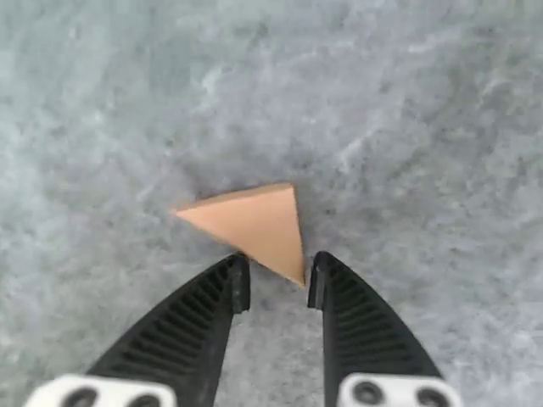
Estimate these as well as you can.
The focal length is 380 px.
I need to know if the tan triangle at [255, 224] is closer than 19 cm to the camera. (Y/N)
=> Y
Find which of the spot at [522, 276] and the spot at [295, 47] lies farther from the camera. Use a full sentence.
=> As for the spot at [522, 276] and the spot at [295, 47], the farther away is the spot at [522, 276].
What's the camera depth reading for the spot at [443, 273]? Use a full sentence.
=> The spot at [443, 273] appears at a camera distance of 13.8 cm.
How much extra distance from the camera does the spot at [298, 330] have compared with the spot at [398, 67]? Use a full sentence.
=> Behind the spot at [398, 67], at a greater camera distance, sits the spot at [298, 330], by 2.9 cm.
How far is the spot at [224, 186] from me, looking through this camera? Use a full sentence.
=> The range from the camera to the spot at [224, 186] is 11.6 cm.
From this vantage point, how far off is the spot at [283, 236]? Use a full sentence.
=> The depth of the spot at [283, 236] is 11.5 cm.
